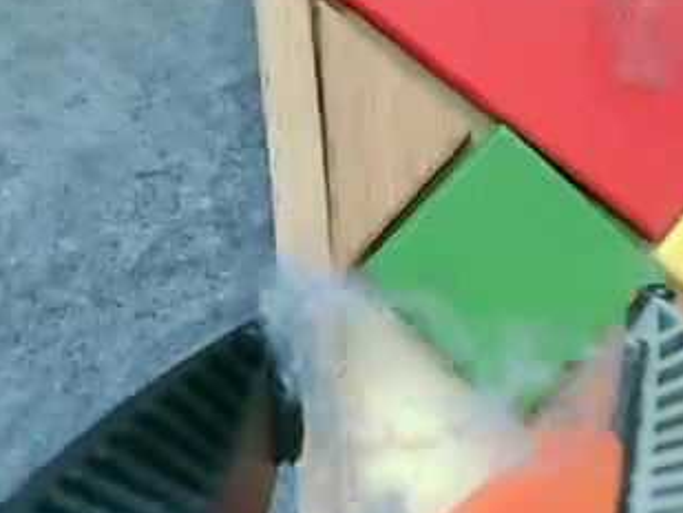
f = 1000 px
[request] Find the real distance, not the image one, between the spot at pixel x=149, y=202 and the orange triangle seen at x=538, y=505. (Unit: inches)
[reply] 3.4
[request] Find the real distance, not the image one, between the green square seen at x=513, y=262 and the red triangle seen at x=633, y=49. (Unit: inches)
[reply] 1.6
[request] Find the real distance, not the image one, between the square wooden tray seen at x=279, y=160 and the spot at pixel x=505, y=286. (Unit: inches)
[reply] 1.7
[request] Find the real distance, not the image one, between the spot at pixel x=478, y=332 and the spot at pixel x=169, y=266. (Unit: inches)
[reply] 2.3
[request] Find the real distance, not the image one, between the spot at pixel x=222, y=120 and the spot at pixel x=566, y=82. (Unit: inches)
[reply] 2.4
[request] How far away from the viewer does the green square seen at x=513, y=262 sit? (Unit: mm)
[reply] 163
